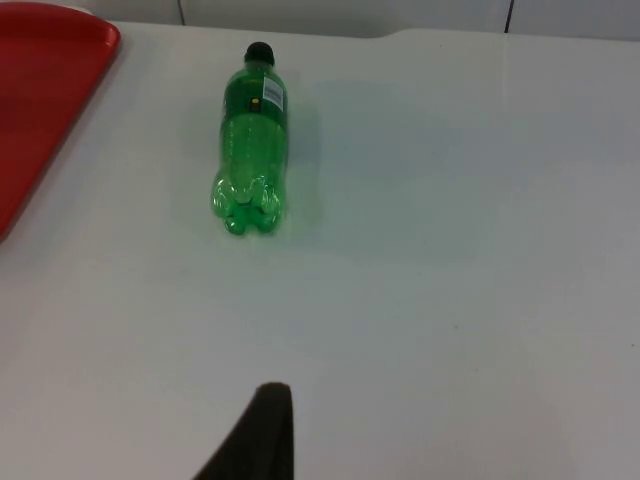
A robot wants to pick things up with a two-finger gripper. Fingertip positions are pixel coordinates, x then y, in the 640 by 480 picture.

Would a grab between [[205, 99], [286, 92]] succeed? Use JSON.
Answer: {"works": false, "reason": "off_balance"}

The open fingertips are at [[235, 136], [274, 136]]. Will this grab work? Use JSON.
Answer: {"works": false, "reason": "too_narrow"}

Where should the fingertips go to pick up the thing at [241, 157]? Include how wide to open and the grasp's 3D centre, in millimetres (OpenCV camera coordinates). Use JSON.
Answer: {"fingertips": [[210, 146], [298, 145]], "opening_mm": 80, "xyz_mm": [-59, -101, 554]}

